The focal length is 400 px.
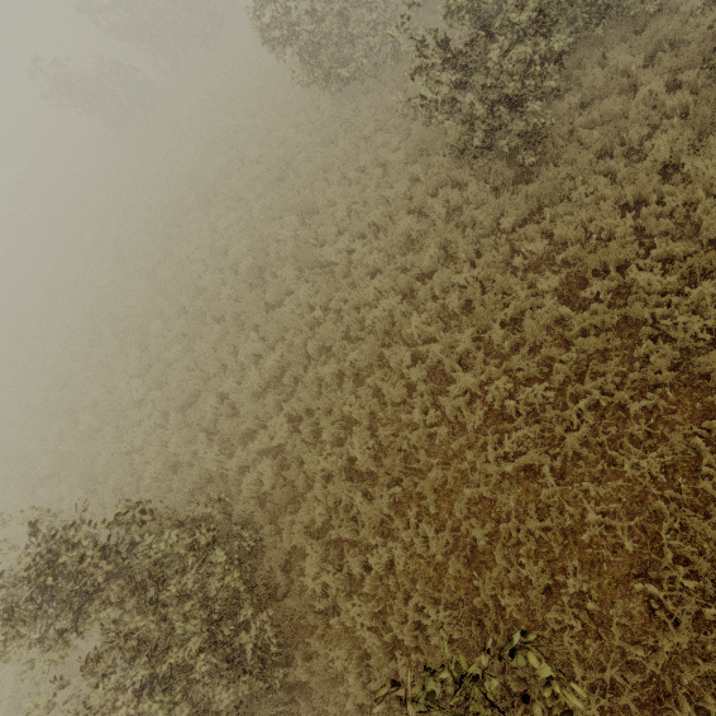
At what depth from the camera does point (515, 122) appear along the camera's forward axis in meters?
8.05

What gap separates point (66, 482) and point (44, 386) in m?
5.45

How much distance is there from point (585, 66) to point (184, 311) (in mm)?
14013

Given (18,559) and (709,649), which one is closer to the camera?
(709,649)

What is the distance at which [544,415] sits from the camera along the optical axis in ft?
22.8

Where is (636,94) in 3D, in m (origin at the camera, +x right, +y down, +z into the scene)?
(5.95, -5.63, 8.28)

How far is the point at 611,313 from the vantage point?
697cm

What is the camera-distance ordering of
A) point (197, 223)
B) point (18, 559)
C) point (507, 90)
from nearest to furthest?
point (18, 559) → point (507, 90) → point (197, 223)

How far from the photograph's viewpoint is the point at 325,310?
10997mm

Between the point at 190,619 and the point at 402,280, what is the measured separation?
7797mm

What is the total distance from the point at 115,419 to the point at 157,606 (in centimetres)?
855

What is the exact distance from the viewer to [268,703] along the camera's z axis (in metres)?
6.77

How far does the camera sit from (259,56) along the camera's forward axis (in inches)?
810

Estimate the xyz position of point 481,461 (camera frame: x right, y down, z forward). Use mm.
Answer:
(2097, 1729, 6851)

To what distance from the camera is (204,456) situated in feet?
33.2

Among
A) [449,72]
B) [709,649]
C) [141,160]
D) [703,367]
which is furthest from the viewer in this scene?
[141,160]

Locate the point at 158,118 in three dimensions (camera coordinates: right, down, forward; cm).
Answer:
(-1220, -1478, 2473)

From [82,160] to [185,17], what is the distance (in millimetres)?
13858

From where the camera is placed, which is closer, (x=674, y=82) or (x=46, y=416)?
(x=674, y=82)

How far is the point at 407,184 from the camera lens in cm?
1088

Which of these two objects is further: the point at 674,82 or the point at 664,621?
the point at 674,82

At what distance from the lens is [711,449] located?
5771mm
